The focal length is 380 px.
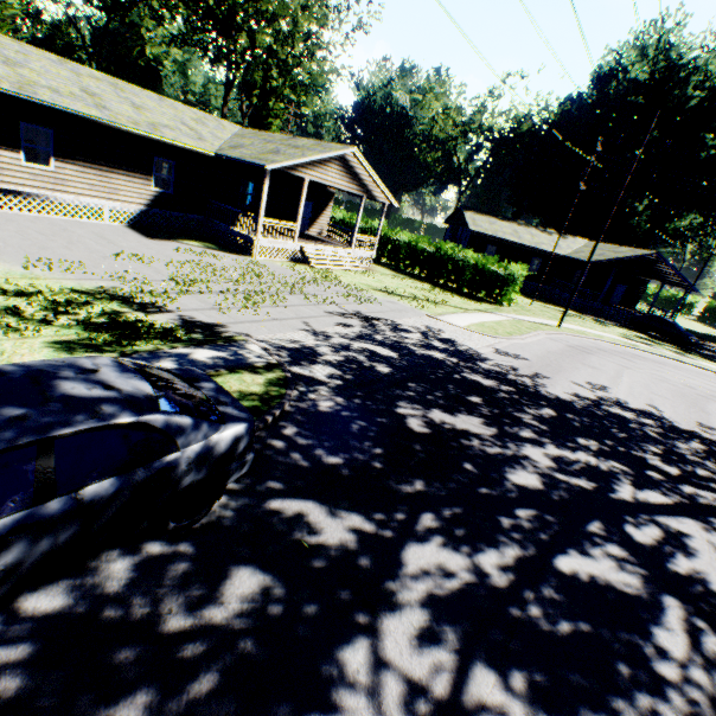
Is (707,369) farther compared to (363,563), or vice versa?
(707,369)

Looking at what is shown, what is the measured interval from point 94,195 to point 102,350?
14.3m

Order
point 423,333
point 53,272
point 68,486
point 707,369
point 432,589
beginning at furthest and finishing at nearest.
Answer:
point 707,369
point 423,333
point 53,272
point 432,589
point 68,486

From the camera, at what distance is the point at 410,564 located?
15.6 feet

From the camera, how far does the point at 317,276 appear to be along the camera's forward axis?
1955 cm

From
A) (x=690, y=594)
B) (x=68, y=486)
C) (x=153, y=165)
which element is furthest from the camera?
(x=153, y=165)

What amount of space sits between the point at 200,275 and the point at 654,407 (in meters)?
17.2

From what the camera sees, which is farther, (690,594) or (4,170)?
(4,170)

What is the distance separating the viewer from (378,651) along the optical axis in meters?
3.76

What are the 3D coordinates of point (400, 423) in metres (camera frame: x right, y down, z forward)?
(0.88, 1.35, 7.85)

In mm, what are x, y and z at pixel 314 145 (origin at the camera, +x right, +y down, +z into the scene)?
(-2408, -12031, 21254)

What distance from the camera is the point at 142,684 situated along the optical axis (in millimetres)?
3130

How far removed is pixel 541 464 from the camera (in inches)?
305

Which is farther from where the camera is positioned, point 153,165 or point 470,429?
point 153,165

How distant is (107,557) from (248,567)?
1410mm

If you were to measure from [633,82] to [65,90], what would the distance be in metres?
52.4

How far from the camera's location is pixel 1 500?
9.77 ft

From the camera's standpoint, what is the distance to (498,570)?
4990mm

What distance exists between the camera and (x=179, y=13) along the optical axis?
136 feet

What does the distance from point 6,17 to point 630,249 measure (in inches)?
2385

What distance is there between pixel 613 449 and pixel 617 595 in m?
5.11

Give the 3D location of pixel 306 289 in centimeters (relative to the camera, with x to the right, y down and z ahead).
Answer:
(-221, -297, 1644)

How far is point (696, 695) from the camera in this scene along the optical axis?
4.11 m
